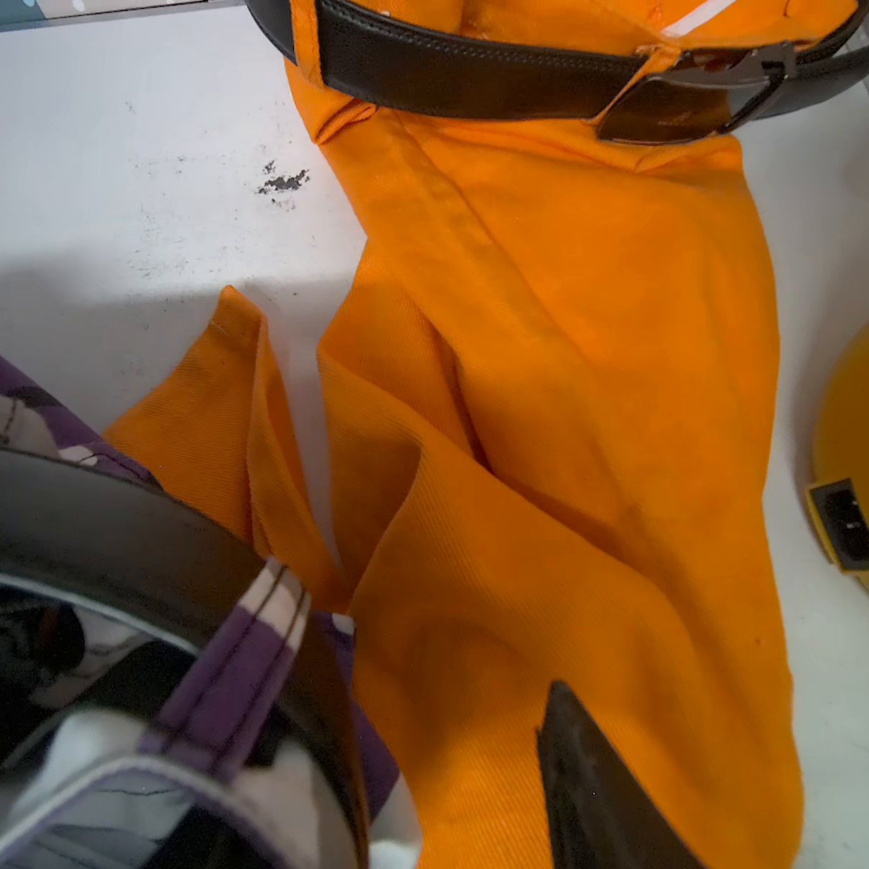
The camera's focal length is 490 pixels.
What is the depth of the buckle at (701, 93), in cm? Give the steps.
Actual size ~ 8.8 cm
Edges: (598, 119), (792, 71)
Size in the image = sqrt((792 - 598)**2 + (119 - 71)**2) = 200 px
Depth = focal length * actual size / size in the image = 490 * 8.8 / 200 = 21.6 cm
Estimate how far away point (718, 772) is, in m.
0.13
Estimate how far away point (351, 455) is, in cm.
18.2
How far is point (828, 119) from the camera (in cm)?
27.1
